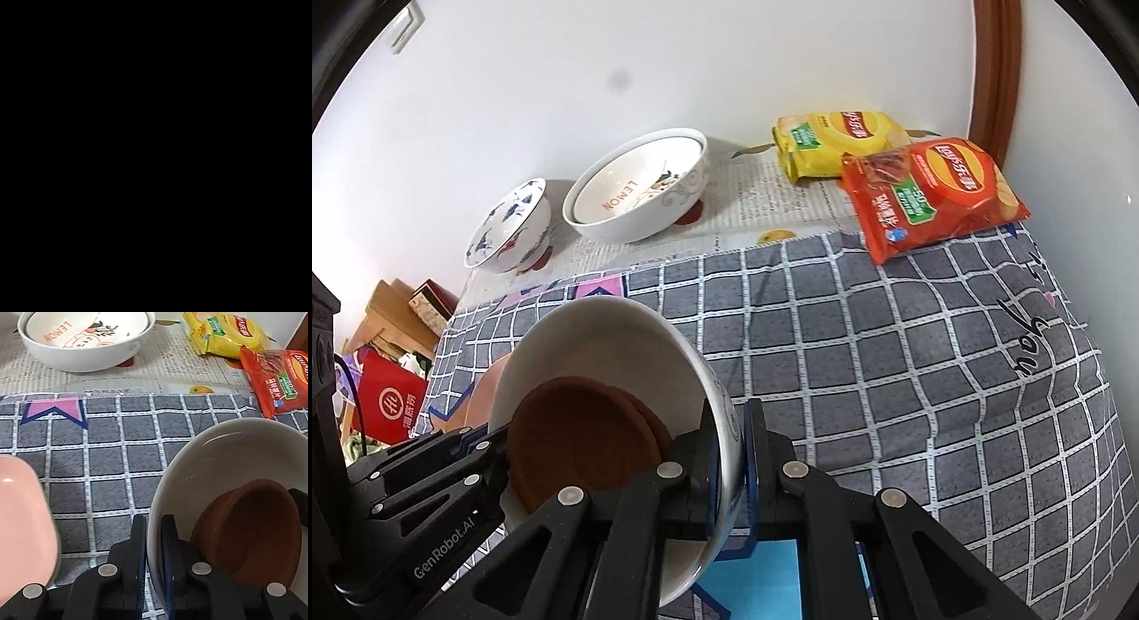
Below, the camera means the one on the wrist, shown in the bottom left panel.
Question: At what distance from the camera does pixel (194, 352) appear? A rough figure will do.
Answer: 38 cm

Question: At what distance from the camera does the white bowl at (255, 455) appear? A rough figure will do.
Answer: 14 cm

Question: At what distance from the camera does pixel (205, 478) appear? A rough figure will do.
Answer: 13 cm

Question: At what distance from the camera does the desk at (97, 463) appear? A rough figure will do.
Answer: 25 cm

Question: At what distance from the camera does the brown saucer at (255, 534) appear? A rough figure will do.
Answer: 13 cm

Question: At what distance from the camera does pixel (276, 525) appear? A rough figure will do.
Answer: 12 cm

